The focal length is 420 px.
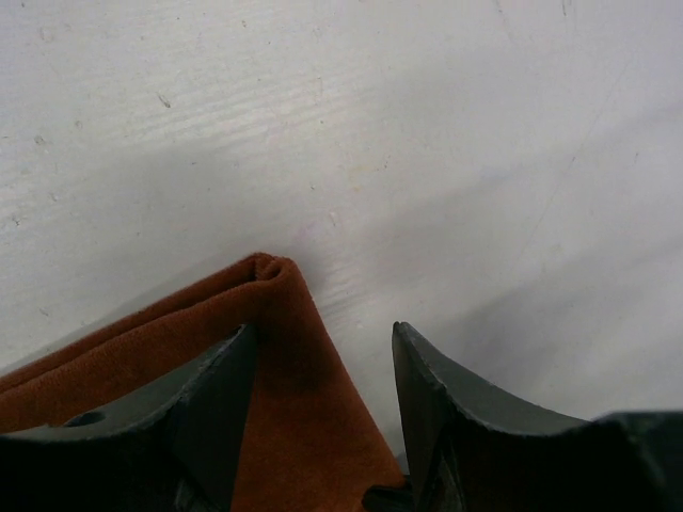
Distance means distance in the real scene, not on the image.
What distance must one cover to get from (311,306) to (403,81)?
0.350 feet

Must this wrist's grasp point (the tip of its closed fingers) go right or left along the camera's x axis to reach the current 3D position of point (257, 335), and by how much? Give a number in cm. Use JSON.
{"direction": "left", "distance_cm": 2.7}

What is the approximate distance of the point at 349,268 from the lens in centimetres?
19.2

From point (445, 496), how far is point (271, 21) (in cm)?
16.7

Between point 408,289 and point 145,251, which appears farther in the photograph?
point 408,289

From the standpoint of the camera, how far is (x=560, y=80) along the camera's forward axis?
0.696 ft

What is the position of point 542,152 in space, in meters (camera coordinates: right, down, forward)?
(0.102, -0.056, 0.217)

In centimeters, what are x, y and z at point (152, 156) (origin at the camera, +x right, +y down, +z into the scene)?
(-7.4, -3.9, 15.5)

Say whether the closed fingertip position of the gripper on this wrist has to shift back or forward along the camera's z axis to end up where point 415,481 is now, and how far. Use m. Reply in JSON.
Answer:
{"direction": "back", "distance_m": 0.040}

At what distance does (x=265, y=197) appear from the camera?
0.567 feet

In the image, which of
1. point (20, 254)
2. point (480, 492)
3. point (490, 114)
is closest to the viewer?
point (480, 492)

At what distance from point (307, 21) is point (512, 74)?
0.103m

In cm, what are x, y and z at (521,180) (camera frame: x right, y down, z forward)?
(9.0, -4.1, 21.6)

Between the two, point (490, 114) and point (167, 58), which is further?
point (490, 114)

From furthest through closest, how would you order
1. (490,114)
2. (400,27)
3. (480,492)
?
(490,114) → (400,27) → (480,492)

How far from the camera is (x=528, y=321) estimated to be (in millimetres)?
236

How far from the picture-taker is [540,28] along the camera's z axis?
0.202 metres

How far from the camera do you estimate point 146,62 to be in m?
0.149

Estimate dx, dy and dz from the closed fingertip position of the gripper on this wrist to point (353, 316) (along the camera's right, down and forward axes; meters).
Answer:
(0.011, 0.002, 0.049)

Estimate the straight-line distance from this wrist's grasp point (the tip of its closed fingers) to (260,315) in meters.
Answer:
0.028

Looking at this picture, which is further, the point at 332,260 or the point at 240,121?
the point at 332,260

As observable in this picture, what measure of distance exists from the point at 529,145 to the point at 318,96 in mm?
114

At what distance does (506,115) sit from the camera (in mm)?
205

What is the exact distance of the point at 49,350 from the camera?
15.6cm

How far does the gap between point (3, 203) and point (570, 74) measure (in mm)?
257

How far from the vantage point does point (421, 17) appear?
0.181 metres

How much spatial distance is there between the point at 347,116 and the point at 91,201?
0.106 metres
